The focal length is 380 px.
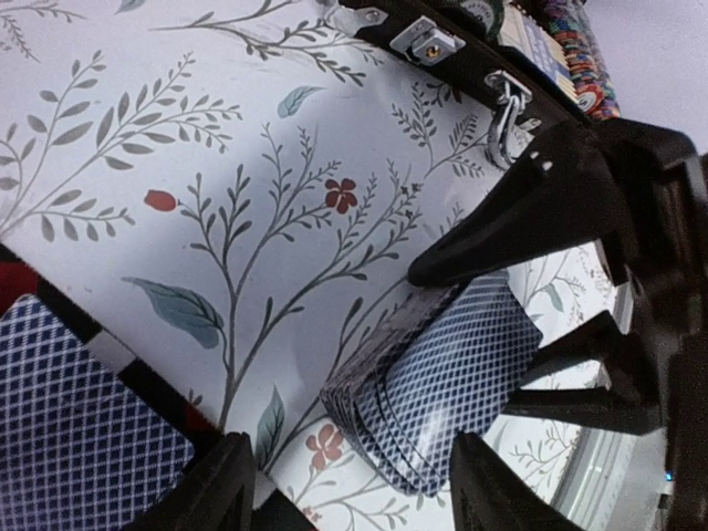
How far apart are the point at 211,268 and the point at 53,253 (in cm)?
4.7

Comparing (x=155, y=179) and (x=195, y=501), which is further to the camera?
(x=155, y=179)

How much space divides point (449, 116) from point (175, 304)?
15.2 cm

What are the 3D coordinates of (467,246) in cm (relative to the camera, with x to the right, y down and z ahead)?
(3.7, -0.5, 11.5)

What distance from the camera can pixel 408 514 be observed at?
5.16 inches

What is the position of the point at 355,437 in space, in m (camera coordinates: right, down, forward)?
(0.001, 0.054, 0.107)

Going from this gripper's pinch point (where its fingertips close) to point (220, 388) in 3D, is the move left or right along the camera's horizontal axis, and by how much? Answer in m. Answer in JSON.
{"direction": "left", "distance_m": 0.038}

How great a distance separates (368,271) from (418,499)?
3.88 inches

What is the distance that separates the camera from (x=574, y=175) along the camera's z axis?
3.31 inches

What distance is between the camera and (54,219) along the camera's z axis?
0.263ft

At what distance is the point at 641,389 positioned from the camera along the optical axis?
0.109 meters

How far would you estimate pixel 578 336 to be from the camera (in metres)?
0.154

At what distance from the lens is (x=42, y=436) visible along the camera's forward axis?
0.065 meters

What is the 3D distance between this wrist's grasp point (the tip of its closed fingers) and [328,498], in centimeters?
3.8

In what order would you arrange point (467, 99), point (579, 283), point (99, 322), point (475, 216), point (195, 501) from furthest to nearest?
point (579, 283) > point (467, 99) > point (475, 216) > point (99, 322) > point (195, 501)

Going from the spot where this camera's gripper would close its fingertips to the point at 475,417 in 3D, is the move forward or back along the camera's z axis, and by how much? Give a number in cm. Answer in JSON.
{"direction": "forward", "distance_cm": 2.9}

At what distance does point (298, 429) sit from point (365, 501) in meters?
0.043

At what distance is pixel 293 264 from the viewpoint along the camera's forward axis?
0.392 feet

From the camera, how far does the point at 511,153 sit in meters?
0.206

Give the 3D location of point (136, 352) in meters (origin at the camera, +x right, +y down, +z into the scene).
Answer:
(-0.058, 0.025, 0.089)

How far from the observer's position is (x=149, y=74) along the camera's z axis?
0.324 ft

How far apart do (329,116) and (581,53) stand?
9.47 inches

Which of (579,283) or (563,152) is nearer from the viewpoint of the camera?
(563,152)

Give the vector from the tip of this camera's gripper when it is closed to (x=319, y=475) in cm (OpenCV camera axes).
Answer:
(-1.1, 2.0, 1.9)

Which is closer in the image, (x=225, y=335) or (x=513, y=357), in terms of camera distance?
(x=225, y=335)

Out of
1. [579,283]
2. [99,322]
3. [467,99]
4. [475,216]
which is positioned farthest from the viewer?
[579,283]

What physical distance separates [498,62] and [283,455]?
18.9 centimetres
